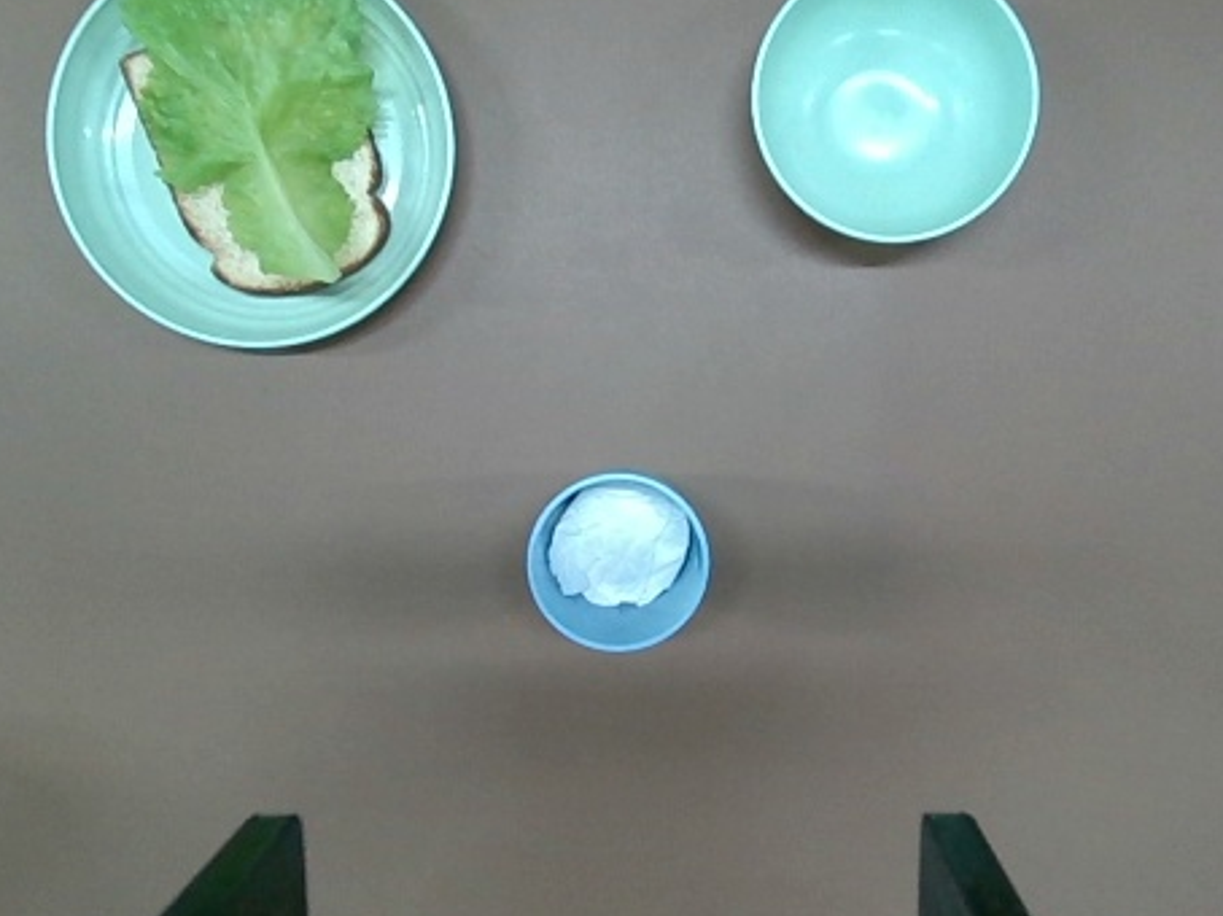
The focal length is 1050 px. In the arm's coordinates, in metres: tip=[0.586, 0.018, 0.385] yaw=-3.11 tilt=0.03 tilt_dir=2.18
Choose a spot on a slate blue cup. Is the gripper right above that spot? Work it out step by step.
Slate blue cup: at (618, 561)
Going straight down, the gripper lands at: (649, 493)
Offset right in the picture ≈ -0.016 m
Offset up in the picture ≈ -0.034 m
Picture right, in the arm's axes = (cos(yaw), sin(yaw)) = (cos(-3.11), sin(-3.11)) = (-1.000, -0.032)
Picture up, in the arm's axes = (-sin(yaw), cos(yaw)) = (0.032, -1.000)
Move = offset right * picture right + offset up * picture up = -0.016 * (-1.000, -0.032) + (-0.034) * (0.032, -1.000) = (0.015, 0.035) m
Goal = tip + move = (0.586, 0.018) + (0.015, 0.035) = (0.601, 0.053) m
Distance to move = sqrt(0.015^2 + 0.035^2) = 0.038 m
Lined up (within 0.02 m)? 0.038 >= 0.02, so no
